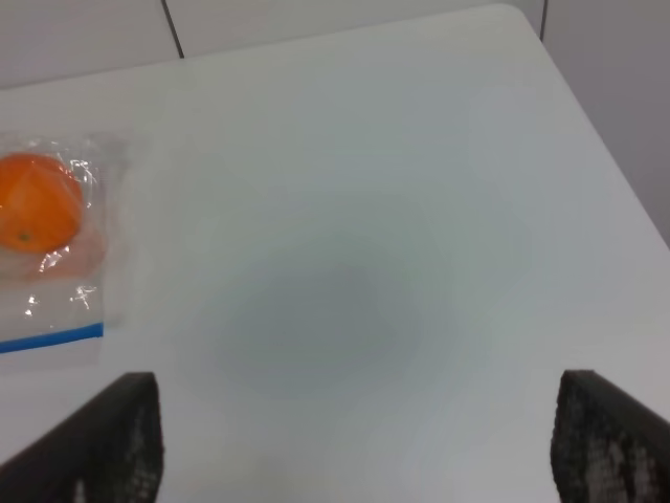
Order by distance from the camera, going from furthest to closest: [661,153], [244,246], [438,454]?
[661,153]
[244,246]
[438,454]

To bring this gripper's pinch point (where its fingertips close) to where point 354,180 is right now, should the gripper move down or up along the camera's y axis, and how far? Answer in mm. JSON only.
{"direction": "up", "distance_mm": 90}

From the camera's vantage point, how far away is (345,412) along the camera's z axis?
368mm

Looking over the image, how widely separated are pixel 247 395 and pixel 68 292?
6.63 inches

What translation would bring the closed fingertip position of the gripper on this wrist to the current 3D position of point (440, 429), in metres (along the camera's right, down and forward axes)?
(0.056, 0.066, 0.235)

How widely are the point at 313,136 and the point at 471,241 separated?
177 mm

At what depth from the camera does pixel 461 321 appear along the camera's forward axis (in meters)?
0.400

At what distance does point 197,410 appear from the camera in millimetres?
381

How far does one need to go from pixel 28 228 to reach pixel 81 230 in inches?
1.58

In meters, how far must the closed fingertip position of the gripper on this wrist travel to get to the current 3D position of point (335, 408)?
0.258

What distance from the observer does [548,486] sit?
0.327m

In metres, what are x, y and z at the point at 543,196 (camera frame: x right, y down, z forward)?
(0.154, -0.043, 0.463)

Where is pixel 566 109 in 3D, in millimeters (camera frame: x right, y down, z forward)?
(193, -120, 523)

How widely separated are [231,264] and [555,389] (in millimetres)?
231

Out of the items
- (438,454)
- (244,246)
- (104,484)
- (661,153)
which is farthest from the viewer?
(661,153)

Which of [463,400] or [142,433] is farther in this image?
[463,400]

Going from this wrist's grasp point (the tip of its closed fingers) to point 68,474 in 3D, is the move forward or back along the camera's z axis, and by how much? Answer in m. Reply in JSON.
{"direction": "back", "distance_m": 0.035}

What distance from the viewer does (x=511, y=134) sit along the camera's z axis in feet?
1.680

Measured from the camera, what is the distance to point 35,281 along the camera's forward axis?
1.535ft

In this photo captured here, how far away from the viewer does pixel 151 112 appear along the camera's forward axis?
592 millimetres

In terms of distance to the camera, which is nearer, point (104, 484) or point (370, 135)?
point (104, 484)

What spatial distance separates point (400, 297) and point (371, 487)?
12.8 centimetres

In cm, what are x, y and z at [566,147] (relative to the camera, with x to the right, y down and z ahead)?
(18.2, -8.4, 49.4)

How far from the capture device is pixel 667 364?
1.196ft

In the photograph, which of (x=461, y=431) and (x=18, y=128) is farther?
(x=18, y=128)

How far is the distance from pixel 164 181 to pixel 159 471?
431 millimetres

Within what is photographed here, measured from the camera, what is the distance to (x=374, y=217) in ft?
1.540
